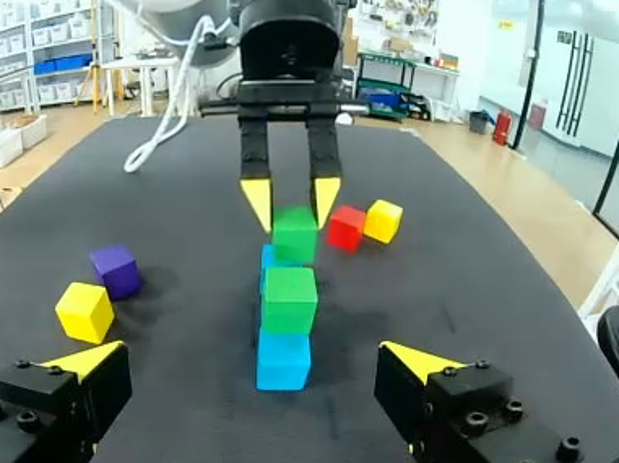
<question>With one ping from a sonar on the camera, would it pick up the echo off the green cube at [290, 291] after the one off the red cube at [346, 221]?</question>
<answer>No.</answer>
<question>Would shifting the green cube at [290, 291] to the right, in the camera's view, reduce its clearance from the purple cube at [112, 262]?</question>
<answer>No.</answer>
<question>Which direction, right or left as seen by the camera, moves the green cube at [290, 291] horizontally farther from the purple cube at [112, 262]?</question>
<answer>Right.</answer>
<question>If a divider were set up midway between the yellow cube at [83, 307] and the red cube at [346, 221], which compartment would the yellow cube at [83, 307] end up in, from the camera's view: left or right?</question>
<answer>Left.</answer>
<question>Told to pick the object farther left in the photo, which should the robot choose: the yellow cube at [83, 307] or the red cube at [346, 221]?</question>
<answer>The yellow cube.</answer>
